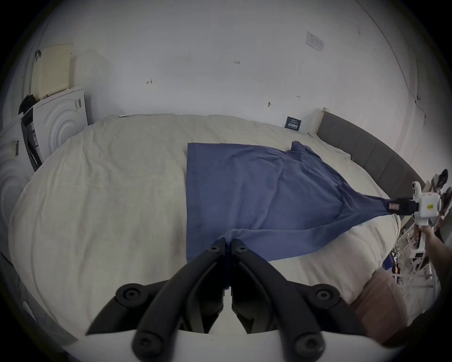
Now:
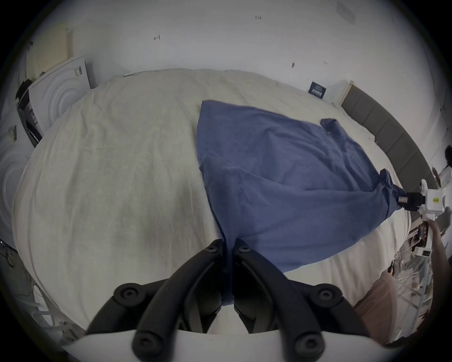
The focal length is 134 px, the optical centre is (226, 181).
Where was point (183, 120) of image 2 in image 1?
[175, 168]
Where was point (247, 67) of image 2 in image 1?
[228, 111]
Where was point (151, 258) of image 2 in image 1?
[156, 273]
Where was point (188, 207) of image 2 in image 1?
[183, 235]
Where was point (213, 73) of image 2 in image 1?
[198, 120]
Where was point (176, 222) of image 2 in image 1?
[174, 246]
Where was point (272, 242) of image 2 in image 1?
hidden
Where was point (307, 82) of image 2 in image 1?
[282, 118]
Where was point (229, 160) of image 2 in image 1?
[212, 199]
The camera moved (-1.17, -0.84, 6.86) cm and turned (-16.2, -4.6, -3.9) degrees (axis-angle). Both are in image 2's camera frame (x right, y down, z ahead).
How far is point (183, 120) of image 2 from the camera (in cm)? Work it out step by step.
Match in image 1: (175, 168)
Lens distortion: too large to triangulate
Estimated depth: about 26.4 cm
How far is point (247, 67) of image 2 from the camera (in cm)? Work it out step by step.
Match in image 1: (228, 111)
Lens distortion: too large to triangulate
Estimated depth: about 71.8 cm
